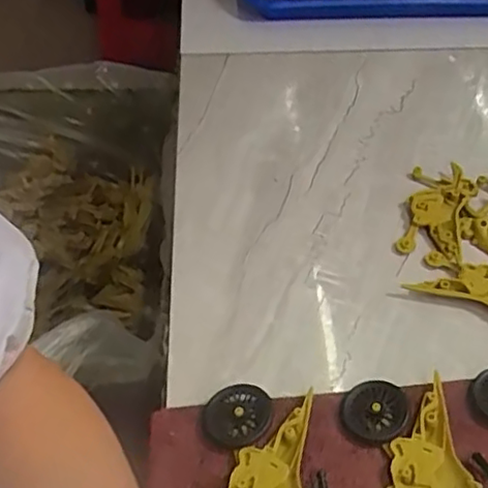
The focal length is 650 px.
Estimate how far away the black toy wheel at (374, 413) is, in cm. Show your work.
Edge pixels: (339, 413), (409, 413)
Physical size ≈ 4.0 cm
Apparent size = 409 - 339 = 70 px
Depth = focal length * physical size / apparent size = 650 * 4.0 / 70 = 37.1 cm
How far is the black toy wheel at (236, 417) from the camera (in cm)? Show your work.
Edge pixels: (200, 417), (272, 417)
Physical size ≈ 4.0 cm
Apparent size = 272 - 200 = 72 px
Depth = focal length * physical size / apparent size = 650 * 4.0 / 72 = 36.1 cm
